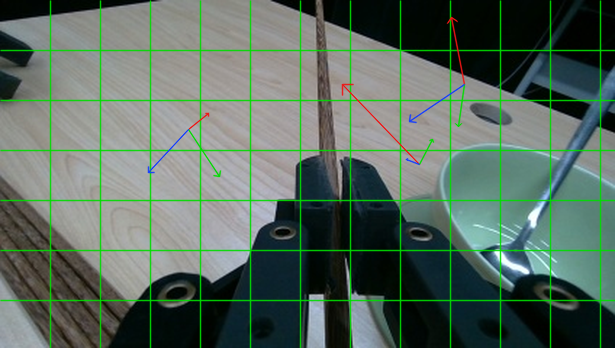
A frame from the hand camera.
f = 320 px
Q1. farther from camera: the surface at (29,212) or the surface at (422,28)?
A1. Between the surface at (29,212) and the surface at (422,28), the more distant from the lens is the surface at (422,28).

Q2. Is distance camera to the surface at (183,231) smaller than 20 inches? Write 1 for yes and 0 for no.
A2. 1

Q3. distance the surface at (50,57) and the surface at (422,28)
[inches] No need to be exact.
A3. Measured point to point, the surface at (50,57) and the surface at (422,28) are 72 inches apart.

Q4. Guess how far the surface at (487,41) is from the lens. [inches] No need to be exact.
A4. Relative to the camera, the surface at (487,41) sits at a depth of 66 inches.

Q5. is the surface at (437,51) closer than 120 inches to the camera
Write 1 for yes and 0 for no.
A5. 1

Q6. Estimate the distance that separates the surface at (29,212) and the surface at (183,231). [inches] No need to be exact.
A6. Measured in 3D, the distance from the surface at (29,212) to the surface at (183,231) is 4 inches.

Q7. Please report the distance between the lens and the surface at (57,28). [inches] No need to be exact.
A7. From where the picture was taken, the surface at (57,28) is about 16 inches away.

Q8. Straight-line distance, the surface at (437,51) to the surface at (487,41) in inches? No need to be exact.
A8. In the real scene, the surface at (437,51) and the surface at (487,41) are separated by 10 inches, point to point.

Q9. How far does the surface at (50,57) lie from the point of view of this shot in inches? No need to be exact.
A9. The distance between the lens and the surface at (50,57) is 14 inches.

